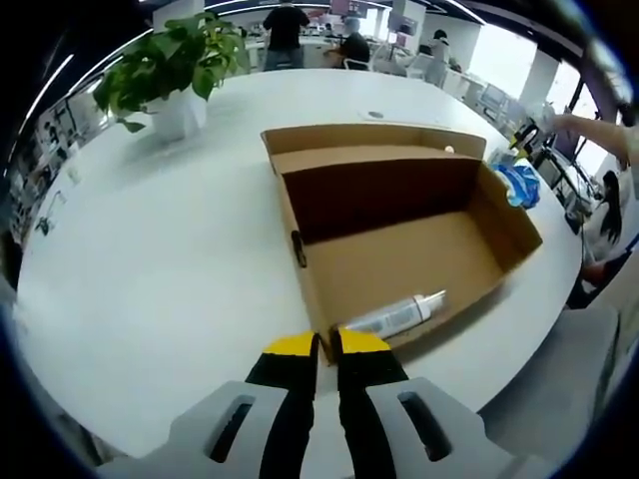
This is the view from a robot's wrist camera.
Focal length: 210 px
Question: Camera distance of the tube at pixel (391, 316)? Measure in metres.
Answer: Somewhere near 0.171 m.

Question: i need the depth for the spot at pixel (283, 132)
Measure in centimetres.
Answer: Maybe 28.7 cm.

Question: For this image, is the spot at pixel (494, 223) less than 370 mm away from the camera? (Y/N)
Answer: Y

